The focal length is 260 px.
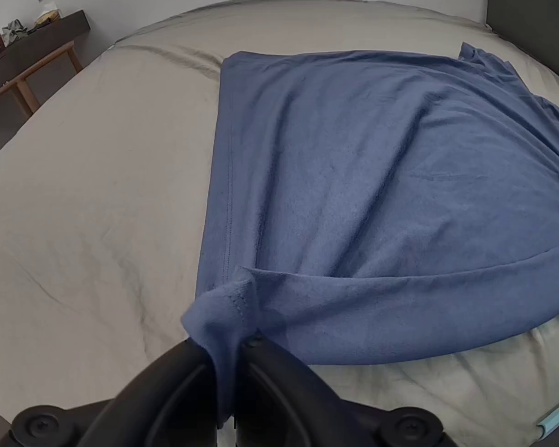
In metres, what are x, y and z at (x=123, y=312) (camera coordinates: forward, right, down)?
(0.159, -0.112, 0.068)

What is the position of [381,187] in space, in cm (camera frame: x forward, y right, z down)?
(21.1, 8.8, -2.9)

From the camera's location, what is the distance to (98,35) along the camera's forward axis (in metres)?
0.939

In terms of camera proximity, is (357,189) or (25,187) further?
(25,187)

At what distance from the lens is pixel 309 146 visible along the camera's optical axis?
24.8 cm

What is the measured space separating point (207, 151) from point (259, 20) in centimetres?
67.9

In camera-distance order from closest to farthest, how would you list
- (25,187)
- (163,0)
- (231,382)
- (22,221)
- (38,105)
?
(231,382), (22,221), (25,187), (38,105), (163,0)

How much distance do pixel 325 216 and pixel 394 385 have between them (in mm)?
128

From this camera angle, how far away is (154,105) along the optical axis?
340mm

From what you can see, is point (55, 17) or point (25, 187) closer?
point (25, 187)

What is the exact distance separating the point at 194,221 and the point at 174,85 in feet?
1.012

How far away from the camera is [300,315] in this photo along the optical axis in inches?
5.09

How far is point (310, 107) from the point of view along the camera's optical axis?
11.36 inches

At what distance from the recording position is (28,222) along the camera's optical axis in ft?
0.700

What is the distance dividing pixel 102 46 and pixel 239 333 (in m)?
1.699

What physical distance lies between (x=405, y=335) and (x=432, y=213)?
0.366 ft

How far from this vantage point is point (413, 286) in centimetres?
14.1

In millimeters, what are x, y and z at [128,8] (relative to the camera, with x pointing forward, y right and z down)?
(866, -719, -1135)

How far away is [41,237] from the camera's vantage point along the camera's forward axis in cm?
20.0

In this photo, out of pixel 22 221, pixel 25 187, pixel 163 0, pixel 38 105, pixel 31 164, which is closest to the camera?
pixel 22 221

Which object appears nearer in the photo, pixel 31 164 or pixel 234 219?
pixel 234 219

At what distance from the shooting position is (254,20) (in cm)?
64.7

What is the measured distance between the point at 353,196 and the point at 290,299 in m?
0.111
